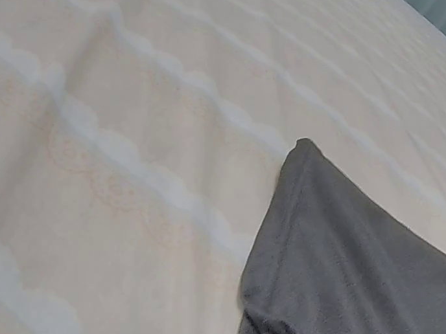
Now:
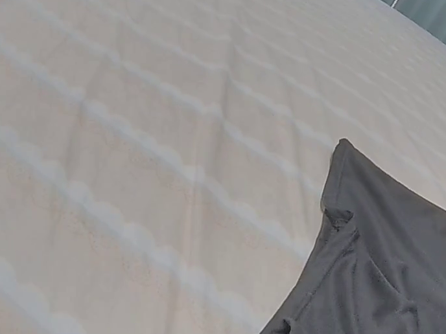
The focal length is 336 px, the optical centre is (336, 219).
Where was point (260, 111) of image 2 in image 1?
[153, 81]
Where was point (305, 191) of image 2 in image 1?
[207, 253]
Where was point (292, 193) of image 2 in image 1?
[177, 259]
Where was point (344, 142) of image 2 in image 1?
[306, 146]
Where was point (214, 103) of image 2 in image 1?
[64, 66]
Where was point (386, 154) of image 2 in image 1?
[378, 167]
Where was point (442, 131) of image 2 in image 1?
out of view
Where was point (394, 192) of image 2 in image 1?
[390, 243]
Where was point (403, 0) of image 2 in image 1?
out of view
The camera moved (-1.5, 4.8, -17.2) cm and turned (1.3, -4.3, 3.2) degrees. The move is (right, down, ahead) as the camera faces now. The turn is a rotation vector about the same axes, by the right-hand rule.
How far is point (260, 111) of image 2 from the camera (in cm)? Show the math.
Match in image 1: (153, 81)
Lens distortion: too large to triangulate
Depth ≈ 36.0 cm
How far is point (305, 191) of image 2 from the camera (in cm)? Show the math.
Match in image 1: (207, 253)
Lens distortion: small
Corrected for the turn = (207, 253) rotated by (-1.3, 4.3, -3.2) degrees = (237, 266)
Parallax in y = 266 − 191 = 75 px
Pixels from centre = 266 − 219 = 47 px
Depth = (focal length × move down − pixels from centre × move ahead) ÷ parallax = (336 × 4.8 − 47 × (-17.2)) ÷ 75 = (1612.8 − (-808.4)) ÷ 75 = 2421.2 ÷ 75 = 32.3 cm
